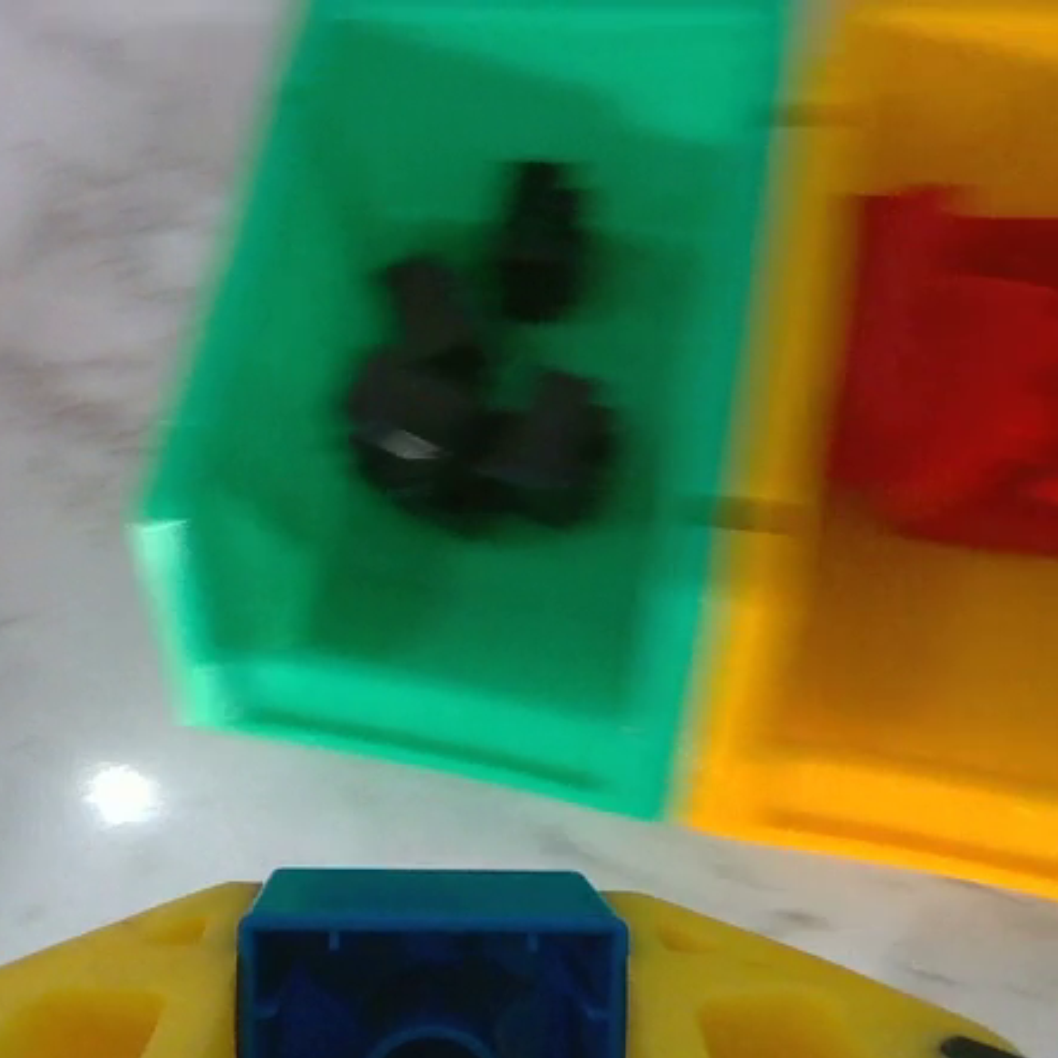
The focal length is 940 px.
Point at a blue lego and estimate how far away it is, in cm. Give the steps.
Pixel: (428, 992)
Endpoints: (237, 1007), (626, 1007)
Size in pixels = 626 - 237 = 389 px
Physical size ≈ 3.1 cm
Depth = focal length × physical size / size in pixels = 940 × 3.1 / 389 = 7.5 cm
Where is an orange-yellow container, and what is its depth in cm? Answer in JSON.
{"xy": [903, 765], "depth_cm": 18.6}
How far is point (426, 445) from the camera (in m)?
0.215
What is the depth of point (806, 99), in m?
0.194
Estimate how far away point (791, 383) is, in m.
0.177
